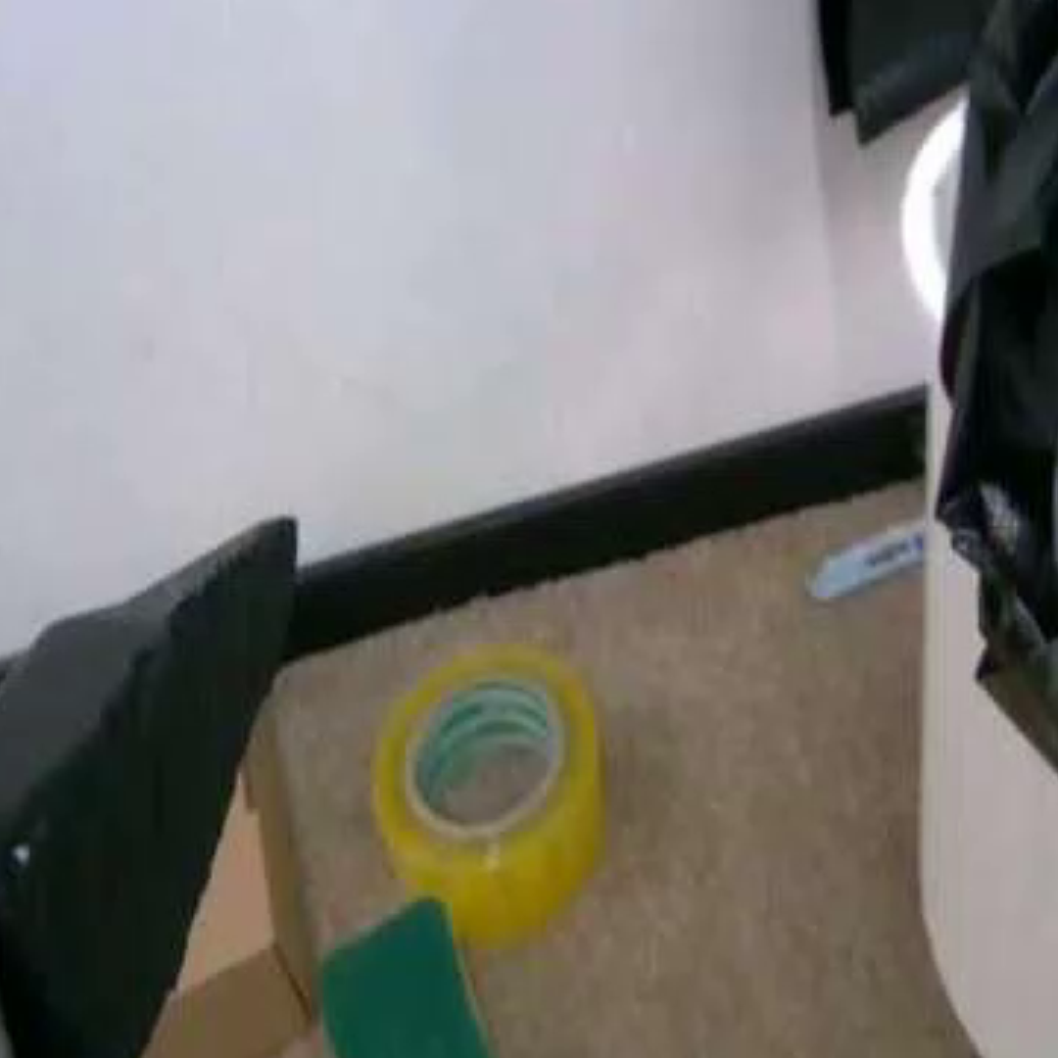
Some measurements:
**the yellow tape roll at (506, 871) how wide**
Around 11.8cm across.

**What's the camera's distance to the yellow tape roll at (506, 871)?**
Roughly 47.1cm.

